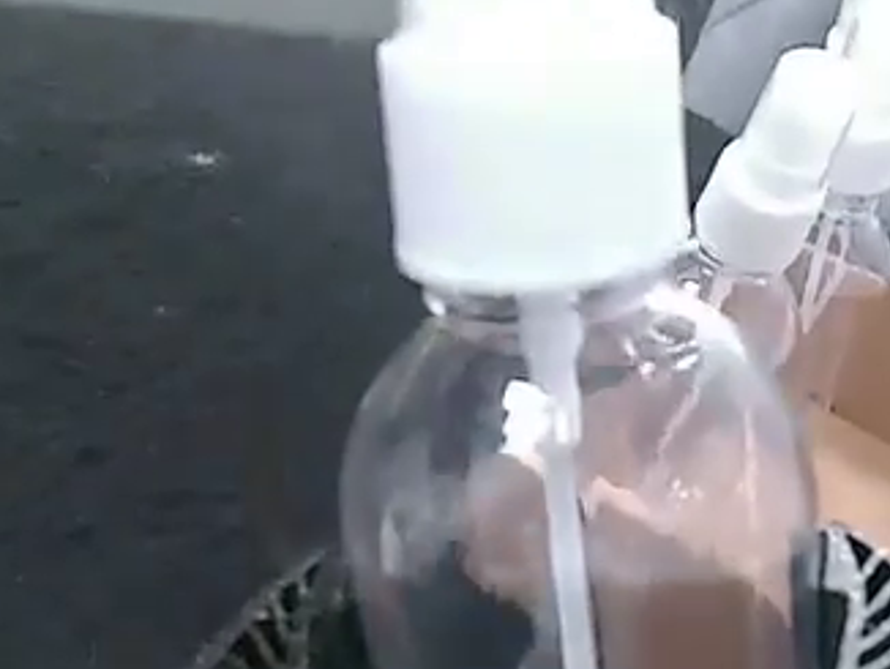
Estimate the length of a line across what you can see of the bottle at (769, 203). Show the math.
Actual size ≈ 2.3 cm
Edge pixels: (709, 188), (817, 215)
Size in the image = √((817 − 709)² + (215 − 188)²) = 111 px
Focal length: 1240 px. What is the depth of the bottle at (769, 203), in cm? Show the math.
Depth = focal length × actual size / size in the image = 1240 × 2.3 / 111 = 25.7 cm
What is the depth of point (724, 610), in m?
0.11
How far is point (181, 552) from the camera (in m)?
0.29
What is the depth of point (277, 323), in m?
0.36
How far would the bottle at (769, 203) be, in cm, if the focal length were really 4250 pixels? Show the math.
Depth = focal length × actual size / size in the image = 4250 × 2.3 / 111 = 88.1 cm
